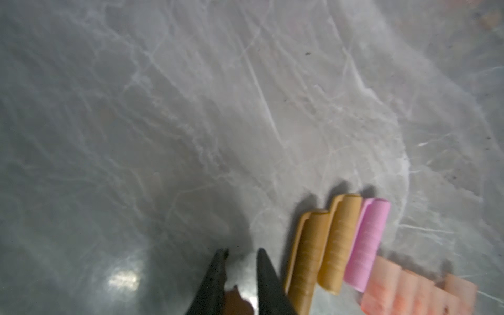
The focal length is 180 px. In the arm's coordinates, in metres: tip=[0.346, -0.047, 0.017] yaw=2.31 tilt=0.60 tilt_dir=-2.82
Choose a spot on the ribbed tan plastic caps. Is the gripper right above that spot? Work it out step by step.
Ribbed tan plastic caps: pixel (337, 246)
Spot straight below the gripper: (241, 254)
Offset right in the image ≈ 0.058 m
Offset up in the image ≈ 0.001 m
Image right, in the arm's axes = (cos(yaw), sin(yaw)) = (cos(2.31), sin(2.31)) = (-0.674, 0.739)
Image up, in the arm's axes = (-sin(yaw), cos(yaw)) = (-0.739, -0.674)
Move = offset right · image right + offset up · image up = 0.058 · (-0.674, 0.739) + 0.001 · (-0.739, -0.674) = (-0.040, 0.042) m
New position = tip + move = (0.346, -0.047) + (-0.040, 0.042) = (0.306, -0.005) m
Distance to move = √((-0.040)² + 0.042²) = 0.058 m
Lined up (within 0.02 m)? 0.058 ≥ 0.02, so no
